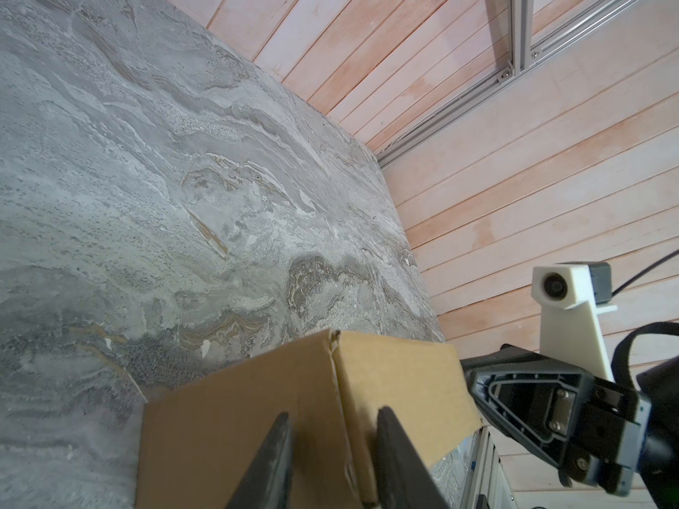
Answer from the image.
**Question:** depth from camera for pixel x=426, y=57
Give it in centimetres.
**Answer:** It's roughly 57.4 cm from the lens.

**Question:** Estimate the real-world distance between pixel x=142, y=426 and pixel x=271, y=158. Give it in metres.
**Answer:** Straight line: 0.303 m.

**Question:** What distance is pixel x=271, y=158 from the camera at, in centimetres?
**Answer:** Depth: 37.8 cm.

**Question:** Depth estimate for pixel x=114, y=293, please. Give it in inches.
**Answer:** 7.1 in, roughly.

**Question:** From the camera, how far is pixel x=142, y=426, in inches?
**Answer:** Its depth is about 6.5 in.

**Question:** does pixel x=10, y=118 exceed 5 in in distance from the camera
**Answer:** yes

